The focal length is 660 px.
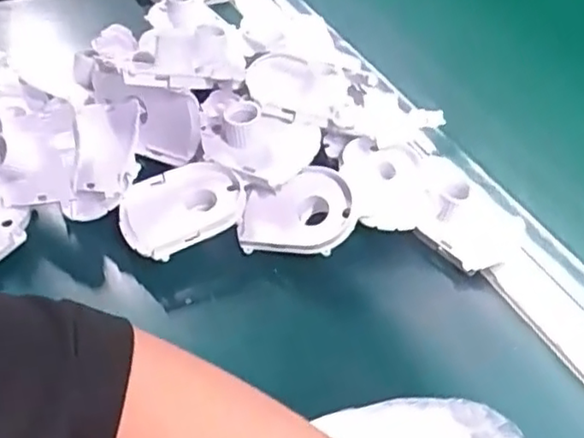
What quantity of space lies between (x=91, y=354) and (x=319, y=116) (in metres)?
0.301

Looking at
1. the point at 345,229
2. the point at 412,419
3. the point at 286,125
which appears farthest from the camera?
the point at 286,125

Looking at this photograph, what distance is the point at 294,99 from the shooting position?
50.9cm

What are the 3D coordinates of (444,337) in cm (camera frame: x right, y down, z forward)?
(10.7, 8.3, 46.4)

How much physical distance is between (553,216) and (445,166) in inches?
75.49

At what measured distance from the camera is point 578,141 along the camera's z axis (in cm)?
209.5

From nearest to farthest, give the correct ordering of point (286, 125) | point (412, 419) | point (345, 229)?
1. point (412, 419)
2. point (345, 229)
3. point (286, 125)

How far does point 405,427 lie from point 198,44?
0.337 metres

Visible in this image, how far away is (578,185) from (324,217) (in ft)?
6.331

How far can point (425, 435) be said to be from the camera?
12.04 inches

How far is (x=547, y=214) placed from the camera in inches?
89.88

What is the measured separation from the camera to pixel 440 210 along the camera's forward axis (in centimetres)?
47.6

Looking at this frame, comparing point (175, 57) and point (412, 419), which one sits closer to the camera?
point (412, 419)

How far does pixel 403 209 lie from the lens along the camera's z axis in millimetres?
472

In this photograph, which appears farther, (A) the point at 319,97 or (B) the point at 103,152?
(A) the point at 319,97

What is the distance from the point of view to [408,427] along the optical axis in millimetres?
310

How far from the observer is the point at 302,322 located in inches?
17.94

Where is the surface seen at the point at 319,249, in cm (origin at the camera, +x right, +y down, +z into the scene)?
(1.9, 2.1, 44.7)

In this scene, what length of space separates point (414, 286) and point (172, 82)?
221 millimetres

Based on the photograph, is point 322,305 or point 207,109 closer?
point 322,305

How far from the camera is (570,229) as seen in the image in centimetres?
216.6

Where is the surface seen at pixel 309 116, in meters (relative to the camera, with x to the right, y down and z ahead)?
(0.014, -0.077, 0.499)

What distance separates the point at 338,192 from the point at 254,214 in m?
0.064
